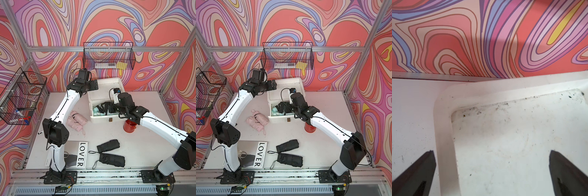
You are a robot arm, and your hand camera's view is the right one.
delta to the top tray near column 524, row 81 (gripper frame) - 4.2 cm right, 2.3 cm up, 8.5 cm forward
